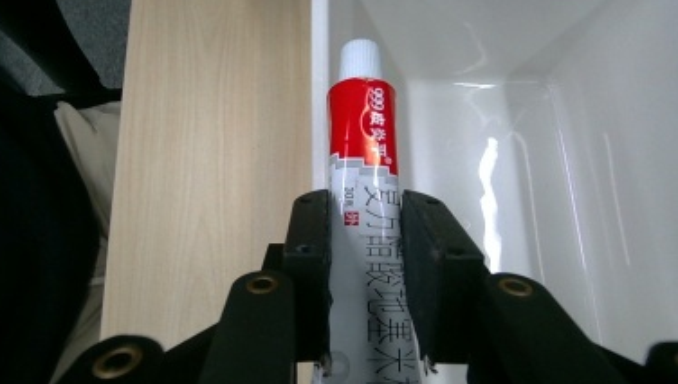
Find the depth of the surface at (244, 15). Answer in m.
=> 0.322 meters
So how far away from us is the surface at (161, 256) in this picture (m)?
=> 0.274 meters
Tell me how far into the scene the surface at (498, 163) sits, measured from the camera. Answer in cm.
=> 28.5 centimeters
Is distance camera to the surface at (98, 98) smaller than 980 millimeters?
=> Yes
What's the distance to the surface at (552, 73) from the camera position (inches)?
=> 11.5 inches
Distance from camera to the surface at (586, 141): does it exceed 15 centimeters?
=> Yes
